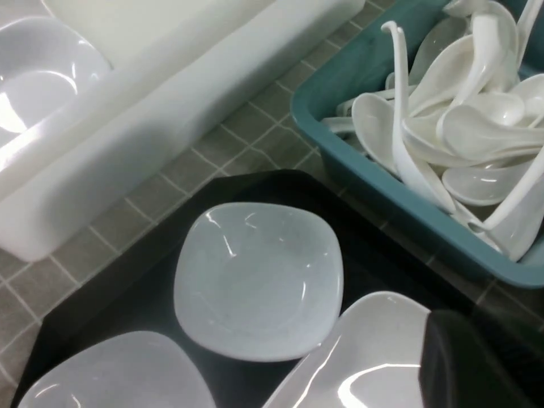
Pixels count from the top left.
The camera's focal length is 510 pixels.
How far is pixel <271, 292> from me, looking through this camera?
[A] 2719 mm
[B] 402 mm
[C] 1438 mm
[D] 761 mm
B
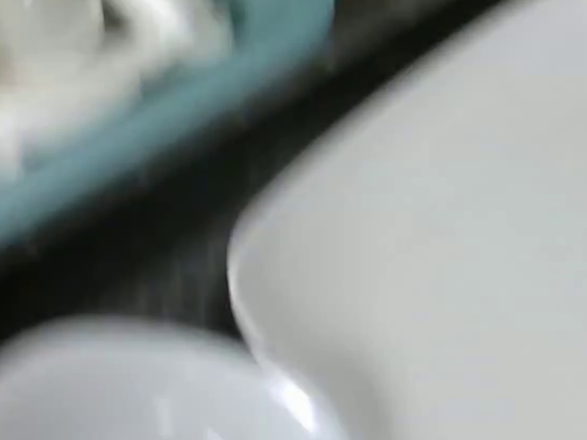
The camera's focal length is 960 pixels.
How far is pixel <214, 277> from me, looking through this camera?
[A] 227 mm
[B] 518 mm
[C] 784 mm
[D] 343 mm
D
